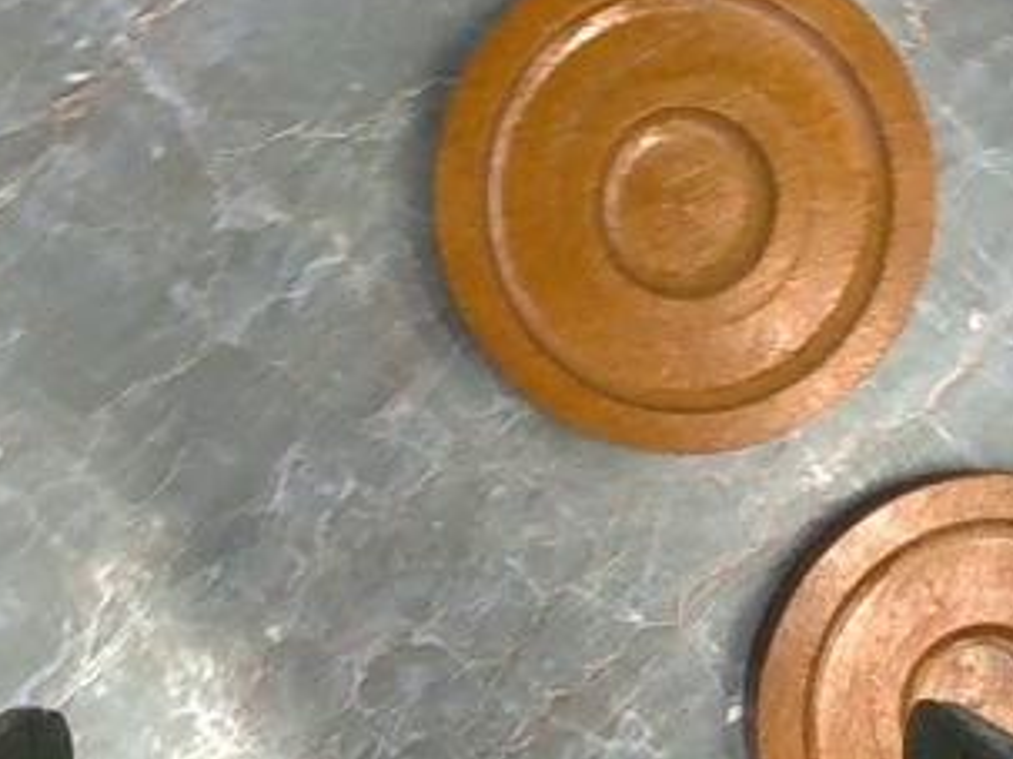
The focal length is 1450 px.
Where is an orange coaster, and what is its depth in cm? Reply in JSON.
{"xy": [687, 172], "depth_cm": 31.3}
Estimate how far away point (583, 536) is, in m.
0.327
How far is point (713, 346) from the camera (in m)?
0.316
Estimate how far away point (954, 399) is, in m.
0.334
